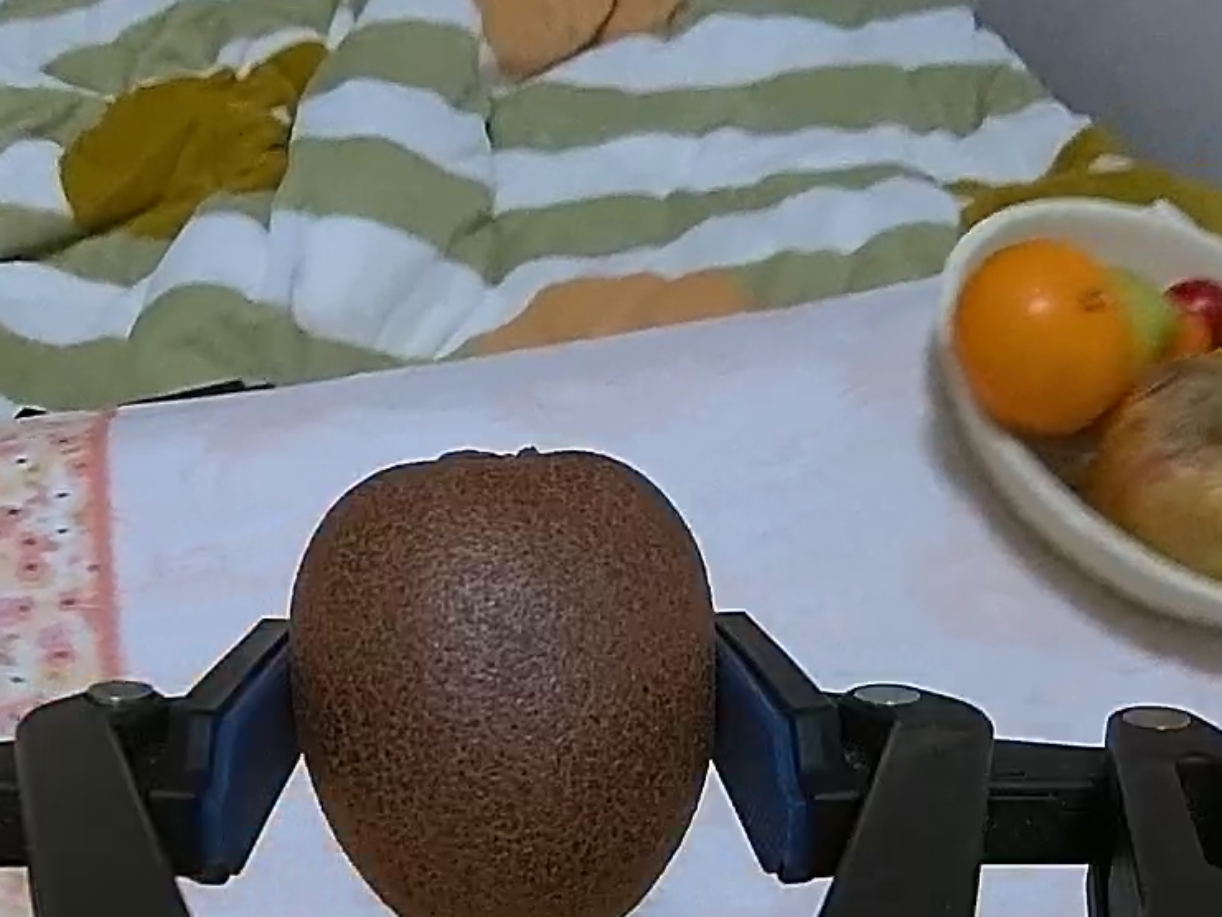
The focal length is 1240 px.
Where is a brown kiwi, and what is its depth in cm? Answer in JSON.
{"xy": [493, 619], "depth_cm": 12.4}
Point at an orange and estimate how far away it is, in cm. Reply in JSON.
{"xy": [1044, 337], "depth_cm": 32.6}
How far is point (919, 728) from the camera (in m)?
0.103
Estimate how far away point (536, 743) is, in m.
0.121
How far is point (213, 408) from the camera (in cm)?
38.2
